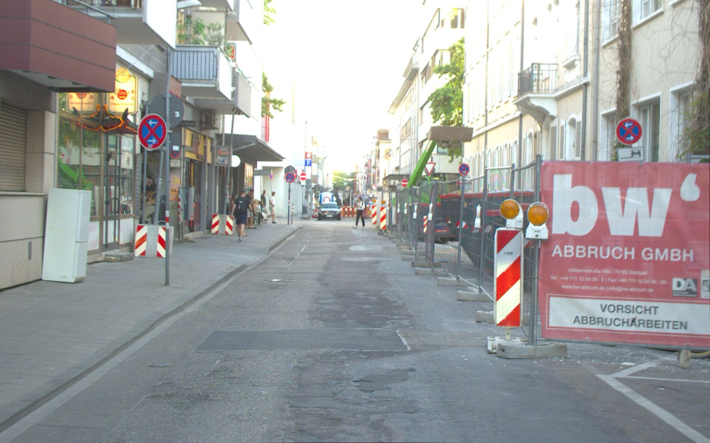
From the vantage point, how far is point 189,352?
1329 centimetres

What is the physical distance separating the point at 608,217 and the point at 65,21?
903 cm

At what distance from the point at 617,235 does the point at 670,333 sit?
106 cm

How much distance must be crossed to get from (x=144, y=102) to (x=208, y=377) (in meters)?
15.3

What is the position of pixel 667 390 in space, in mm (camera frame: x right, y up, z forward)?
(2758, -1513, 11104)

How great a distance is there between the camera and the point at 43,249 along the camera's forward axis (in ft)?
66.2

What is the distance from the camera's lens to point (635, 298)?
40.3 feet

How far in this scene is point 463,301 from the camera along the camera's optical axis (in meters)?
20.1

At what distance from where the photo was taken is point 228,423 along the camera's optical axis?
8.79m

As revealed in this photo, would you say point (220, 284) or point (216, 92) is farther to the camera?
point (216, 92)

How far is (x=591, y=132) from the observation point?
118ft

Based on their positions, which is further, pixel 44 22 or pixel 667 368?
pixel 44 22

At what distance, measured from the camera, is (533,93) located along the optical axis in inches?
1671

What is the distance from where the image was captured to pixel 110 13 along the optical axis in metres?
19.6

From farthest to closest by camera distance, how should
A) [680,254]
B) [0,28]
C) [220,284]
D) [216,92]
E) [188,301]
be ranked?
[216,92]
[220,284]
[188,301]
[0,28]
[680,254]

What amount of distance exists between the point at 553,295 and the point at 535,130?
115 feet

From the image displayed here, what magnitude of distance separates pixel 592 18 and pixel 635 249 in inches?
1049

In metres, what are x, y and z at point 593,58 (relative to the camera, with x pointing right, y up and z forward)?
(6.86, 4.49, 36.06)

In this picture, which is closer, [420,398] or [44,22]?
[420,398]

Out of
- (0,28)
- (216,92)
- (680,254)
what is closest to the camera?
(680,254)

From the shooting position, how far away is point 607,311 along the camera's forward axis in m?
12.4

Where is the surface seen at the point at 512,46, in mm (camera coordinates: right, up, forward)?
(6928, 7338, 54893)

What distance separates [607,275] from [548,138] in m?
31.9
